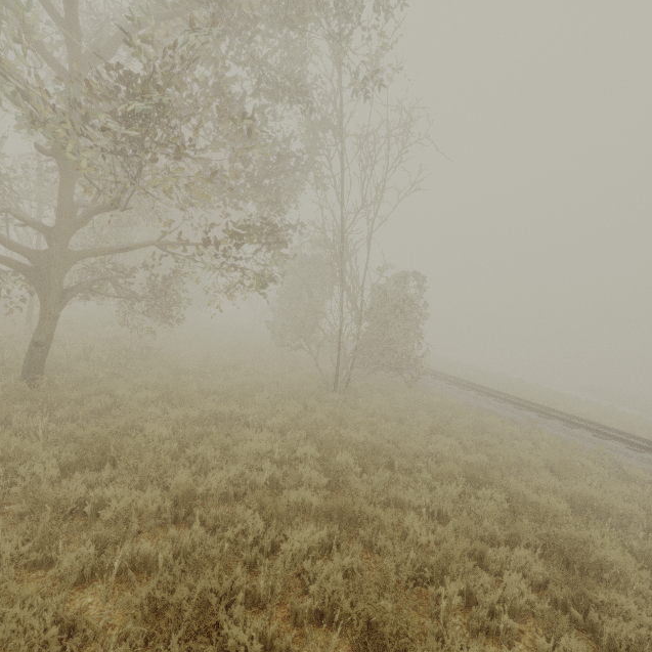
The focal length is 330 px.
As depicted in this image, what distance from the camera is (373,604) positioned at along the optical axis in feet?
10.2

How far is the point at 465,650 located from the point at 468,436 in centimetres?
831

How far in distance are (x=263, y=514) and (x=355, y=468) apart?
248 cm

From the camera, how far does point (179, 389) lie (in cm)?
836

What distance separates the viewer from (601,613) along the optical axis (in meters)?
4.03

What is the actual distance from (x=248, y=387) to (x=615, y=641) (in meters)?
8.97

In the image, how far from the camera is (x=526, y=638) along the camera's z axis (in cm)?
388

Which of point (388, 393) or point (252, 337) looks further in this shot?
point (252, 337)

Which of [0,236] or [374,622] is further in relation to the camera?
[0,236]

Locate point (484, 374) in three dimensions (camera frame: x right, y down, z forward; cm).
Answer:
(1415, 431, 2921)

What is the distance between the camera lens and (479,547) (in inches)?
191

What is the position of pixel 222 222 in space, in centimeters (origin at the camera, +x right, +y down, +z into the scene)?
(-747, -745, 2366)

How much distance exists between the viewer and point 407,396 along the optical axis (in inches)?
570

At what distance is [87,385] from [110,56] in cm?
786

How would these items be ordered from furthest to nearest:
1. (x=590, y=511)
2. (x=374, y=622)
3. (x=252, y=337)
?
(x=252, y=337) > (x=590, y=511) > (x=374, y=622)

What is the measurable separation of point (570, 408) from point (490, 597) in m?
20.3

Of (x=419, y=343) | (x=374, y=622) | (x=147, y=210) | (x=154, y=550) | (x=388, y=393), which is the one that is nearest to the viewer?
(x=374, y=622)

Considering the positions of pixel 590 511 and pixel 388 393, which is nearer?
pixel 590 511

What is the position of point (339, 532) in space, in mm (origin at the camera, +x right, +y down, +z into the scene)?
(183, 2825, 4471)

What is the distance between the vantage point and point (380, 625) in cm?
306

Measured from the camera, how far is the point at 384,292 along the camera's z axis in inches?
555

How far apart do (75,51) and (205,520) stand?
952 cm
